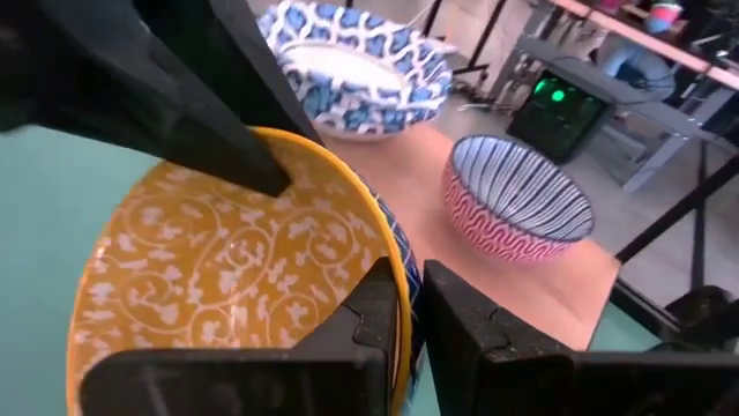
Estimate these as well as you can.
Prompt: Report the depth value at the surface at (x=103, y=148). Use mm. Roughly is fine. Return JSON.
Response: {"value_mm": 335}

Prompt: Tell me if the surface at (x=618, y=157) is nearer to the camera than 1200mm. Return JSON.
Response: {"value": false}

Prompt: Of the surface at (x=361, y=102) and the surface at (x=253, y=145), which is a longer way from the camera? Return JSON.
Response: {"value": "surface at (x=361, y=102)"}

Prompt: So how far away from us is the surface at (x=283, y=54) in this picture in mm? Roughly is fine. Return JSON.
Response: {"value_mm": 349}

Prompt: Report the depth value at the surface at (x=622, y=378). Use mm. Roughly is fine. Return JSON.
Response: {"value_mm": 34}

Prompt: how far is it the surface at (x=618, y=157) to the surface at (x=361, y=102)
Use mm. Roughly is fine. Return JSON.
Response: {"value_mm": 3298}

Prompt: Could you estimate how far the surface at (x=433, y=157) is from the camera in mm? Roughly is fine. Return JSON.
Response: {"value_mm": 410}

